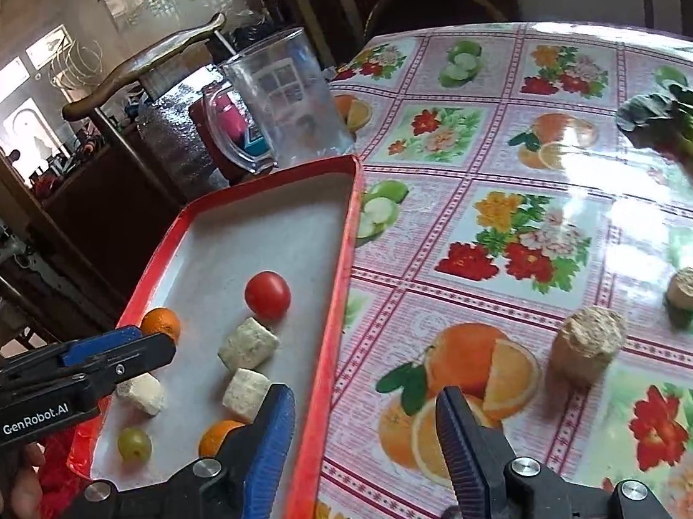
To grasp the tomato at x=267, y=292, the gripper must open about three centimetres.
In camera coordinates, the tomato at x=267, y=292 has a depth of twenty-five centimetres.
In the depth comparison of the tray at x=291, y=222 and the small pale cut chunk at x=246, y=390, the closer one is the small pale cut chunk.
